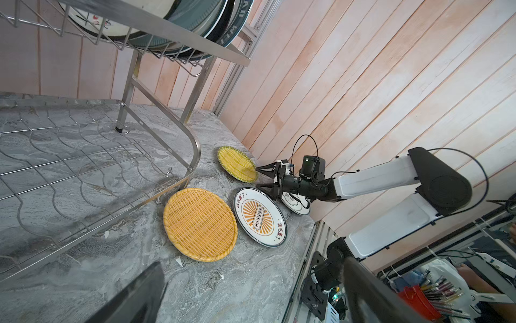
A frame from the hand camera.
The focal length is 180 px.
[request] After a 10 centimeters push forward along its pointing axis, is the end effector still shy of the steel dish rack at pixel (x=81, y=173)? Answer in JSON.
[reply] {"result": true}
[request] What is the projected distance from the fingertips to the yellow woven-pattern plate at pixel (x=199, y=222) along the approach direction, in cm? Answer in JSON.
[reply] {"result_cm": 27.0}
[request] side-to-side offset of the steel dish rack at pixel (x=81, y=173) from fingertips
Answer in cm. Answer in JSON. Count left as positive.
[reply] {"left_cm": 33.3}
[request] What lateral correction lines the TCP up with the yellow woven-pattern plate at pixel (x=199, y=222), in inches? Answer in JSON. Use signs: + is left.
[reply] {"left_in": 4.8}
